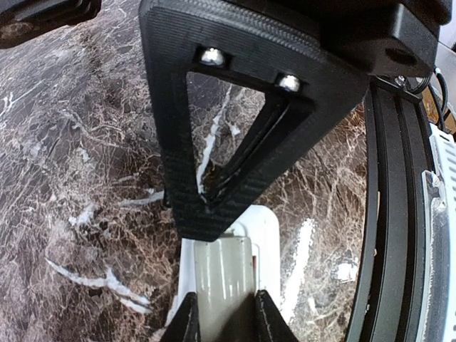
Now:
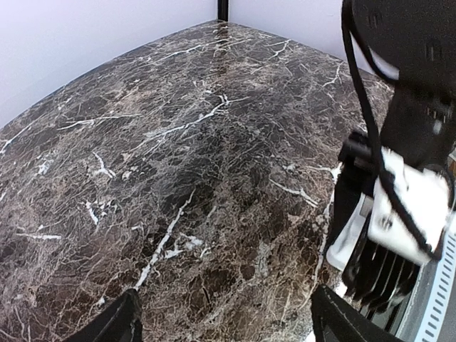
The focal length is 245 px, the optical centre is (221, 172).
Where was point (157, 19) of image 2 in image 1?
out of view
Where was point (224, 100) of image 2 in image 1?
[7, 104]
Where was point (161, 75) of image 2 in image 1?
out of view
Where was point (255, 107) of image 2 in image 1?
[45, 97]
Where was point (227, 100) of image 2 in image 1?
[11, 102]
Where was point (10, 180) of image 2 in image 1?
out of view
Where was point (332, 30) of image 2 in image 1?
out of view
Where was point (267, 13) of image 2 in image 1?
out of view
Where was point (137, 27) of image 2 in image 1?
out of view
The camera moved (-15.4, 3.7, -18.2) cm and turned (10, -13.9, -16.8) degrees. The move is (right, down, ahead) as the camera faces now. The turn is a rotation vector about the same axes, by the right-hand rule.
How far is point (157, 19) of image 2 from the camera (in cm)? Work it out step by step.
In image 1: out of view, so can't triangulate
Depth by eye ~ 62.3 cm
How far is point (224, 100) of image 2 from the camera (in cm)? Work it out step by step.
In image 1: (7, 104)
Lens distortion: too large to triangulate
Depth by eye ~ 42.3 cm
